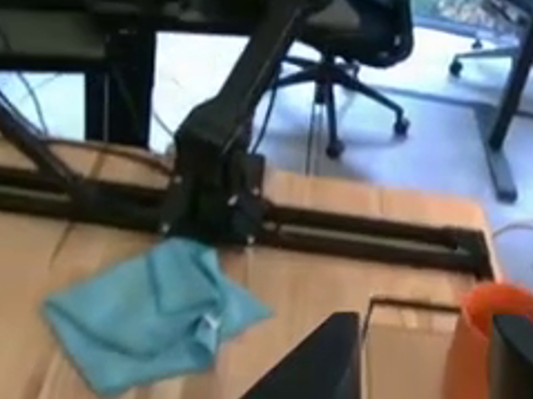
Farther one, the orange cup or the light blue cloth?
the light blue cloth
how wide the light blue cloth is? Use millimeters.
about 203 millimetres
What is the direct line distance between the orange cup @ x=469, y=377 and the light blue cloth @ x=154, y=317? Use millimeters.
about 389 millimetres
